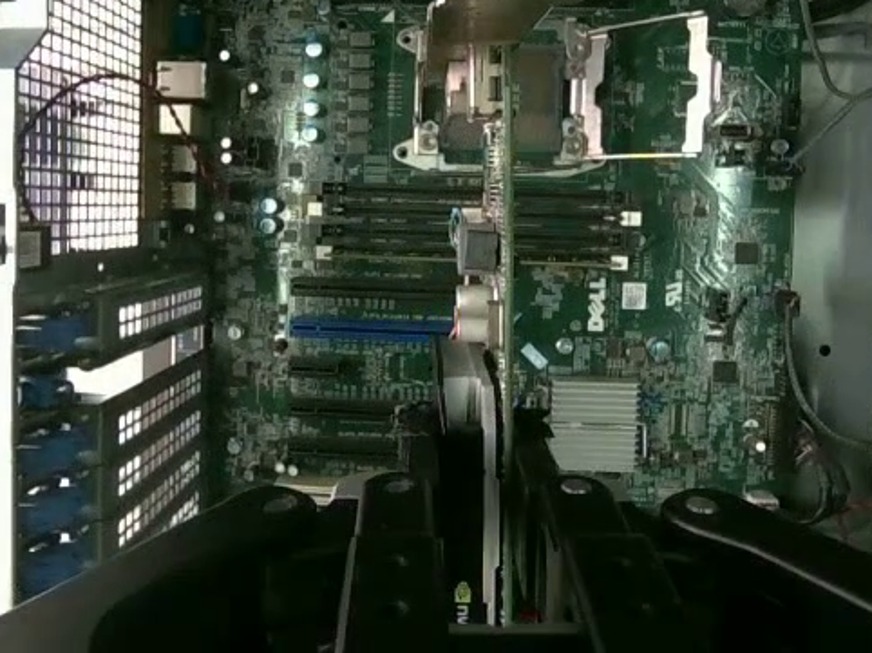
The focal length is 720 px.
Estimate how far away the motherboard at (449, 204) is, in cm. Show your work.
True size: about 28.3 cm
Edge pixels: (214, 199), (791, 213)
Size in pixels = sqrt((791 - 214)^2 + (213 - 199)^2) = 577 px
Distance = focal length * true size / size in pixels = 720 * 28.3 / 577 = 35.3 cm
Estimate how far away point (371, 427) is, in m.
0.358
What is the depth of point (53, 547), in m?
0.249
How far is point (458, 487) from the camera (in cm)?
13.5
